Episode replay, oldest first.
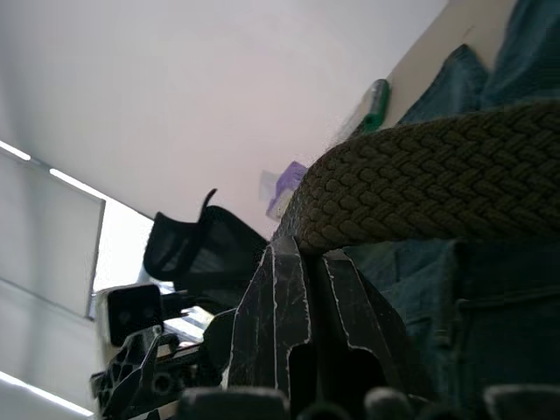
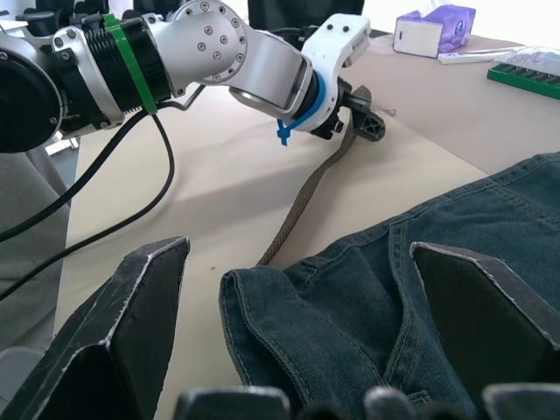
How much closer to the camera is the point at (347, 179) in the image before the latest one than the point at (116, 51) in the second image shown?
0.136 m.
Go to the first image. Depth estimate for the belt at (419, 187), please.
0.070 m.
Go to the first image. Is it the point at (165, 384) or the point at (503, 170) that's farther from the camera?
The point at (165, 384).
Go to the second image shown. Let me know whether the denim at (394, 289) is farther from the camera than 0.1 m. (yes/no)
Yes.
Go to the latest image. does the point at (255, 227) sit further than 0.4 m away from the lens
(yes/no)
No.
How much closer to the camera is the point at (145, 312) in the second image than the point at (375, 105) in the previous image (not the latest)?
0.508 m.
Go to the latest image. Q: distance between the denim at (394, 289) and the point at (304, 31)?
0.265 m.
